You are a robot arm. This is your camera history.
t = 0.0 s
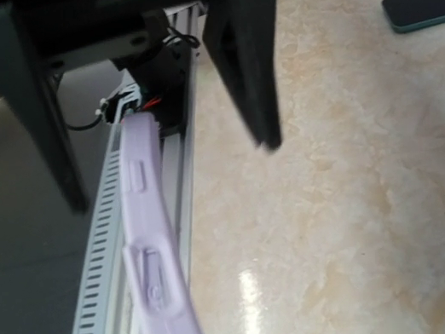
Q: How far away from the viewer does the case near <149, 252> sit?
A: Approx. 3.9 inches.
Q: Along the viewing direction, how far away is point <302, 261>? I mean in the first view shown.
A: Approx. 14.2 inches.
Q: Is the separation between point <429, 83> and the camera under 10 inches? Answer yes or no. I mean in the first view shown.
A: No.
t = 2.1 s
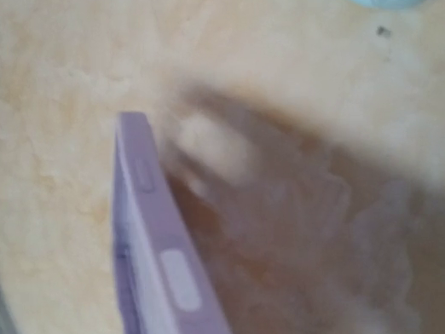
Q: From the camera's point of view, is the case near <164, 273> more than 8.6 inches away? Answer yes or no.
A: No.
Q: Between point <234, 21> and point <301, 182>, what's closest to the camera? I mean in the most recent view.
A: Point <301, 182>.
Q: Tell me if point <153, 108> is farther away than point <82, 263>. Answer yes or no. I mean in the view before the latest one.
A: Yes.
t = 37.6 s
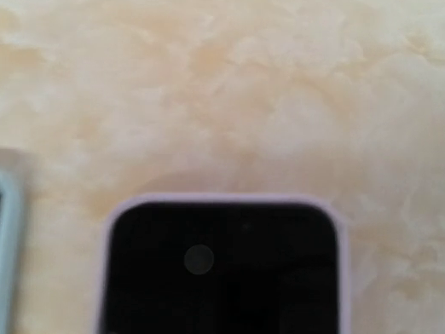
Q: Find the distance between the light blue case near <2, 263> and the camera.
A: Approx. 5.0 inches.
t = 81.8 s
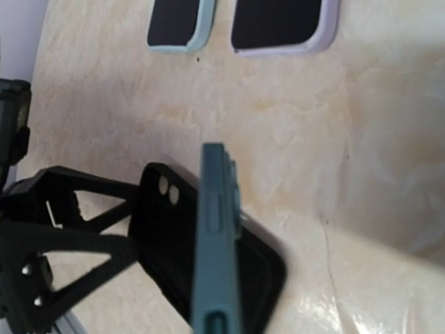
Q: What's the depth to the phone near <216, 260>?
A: Approx. 3.2 inches.
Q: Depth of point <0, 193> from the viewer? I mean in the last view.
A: Approx. 11.1 inches.
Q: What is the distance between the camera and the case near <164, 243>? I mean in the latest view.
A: Approx. 12.2 inches.
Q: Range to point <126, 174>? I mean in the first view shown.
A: Approx. 5.0 inches.
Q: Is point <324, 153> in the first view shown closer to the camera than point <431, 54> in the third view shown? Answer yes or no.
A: No.
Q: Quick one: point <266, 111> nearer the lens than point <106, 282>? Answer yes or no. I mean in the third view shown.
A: No.
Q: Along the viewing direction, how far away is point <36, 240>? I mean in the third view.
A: Approx. 5.6 inches.
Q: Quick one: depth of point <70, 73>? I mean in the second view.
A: Approx. 10.0 inches.
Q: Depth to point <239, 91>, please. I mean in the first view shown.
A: Approx. 7.4 inches.
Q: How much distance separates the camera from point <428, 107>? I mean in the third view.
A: Approx. 5.9 inches.
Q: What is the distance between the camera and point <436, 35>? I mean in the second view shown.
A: Approx. 4.5 inches.
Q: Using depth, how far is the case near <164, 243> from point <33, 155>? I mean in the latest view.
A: Approx. 15.8 inches.
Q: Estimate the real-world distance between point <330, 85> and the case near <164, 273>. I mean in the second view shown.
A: Approx. 3.2 inches.
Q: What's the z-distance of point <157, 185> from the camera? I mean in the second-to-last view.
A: Approx. 5.7 inches.
